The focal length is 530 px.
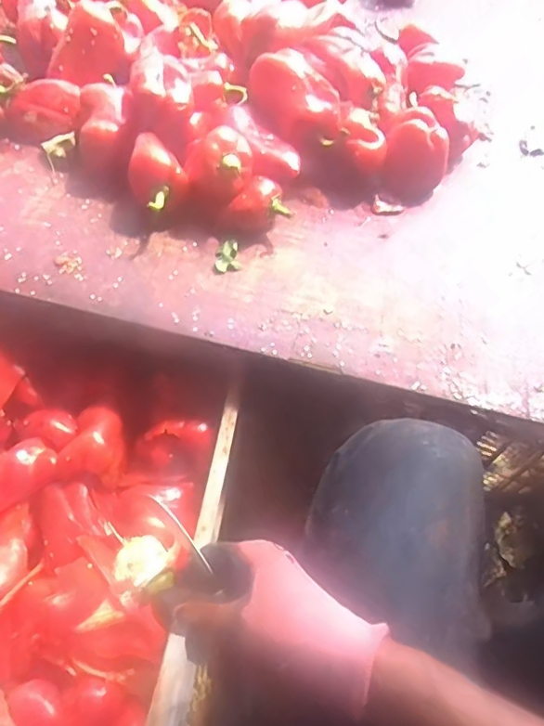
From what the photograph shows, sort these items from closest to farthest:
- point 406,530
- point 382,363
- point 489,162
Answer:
point 406,530, point 382,363, point 489,162

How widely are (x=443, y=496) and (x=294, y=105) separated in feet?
1.650

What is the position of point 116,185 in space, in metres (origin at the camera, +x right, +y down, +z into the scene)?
(-0.208, -0.238, 0.702)

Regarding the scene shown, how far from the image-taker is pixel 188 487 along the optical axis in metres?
0.629

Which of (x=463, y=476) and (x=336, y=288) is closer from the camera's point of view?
(x=463, y=476)

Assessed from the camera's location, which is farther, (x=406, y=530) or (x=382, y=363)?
(x=382, y=363)

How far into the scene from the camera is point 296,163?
661mm

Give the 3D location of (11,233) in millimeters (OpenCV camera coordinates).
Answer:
(-320, -159, 646)

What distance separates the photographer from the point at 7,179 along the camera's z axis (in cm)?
70.3

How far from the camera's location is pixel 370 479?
428 millimetres

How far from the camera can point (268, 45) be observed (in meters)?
0.724

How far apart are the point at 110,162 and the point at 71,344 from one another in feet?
0.796

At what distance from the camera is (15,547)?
58.2 cm

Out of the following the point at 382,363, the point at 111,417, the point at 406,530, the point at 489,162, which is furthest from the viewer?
the point at 489,162

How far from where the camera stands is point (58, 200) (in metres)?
0.679

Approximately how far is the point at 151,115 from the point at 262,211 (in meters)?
0.186

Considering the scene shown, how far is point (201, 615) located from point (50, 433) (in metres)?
0.372

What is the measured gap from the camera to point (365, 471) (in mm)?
437

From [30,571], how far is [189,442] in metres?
0.230

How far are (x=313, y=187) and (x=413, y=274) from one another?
19.2cm

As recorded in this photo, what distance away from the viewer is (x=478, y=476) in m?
0.431

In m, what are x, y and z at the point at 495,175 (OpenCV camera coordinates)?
(0.322, -0.270, 0.758)

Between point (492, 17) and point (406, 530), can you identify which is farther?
point (492, 17)
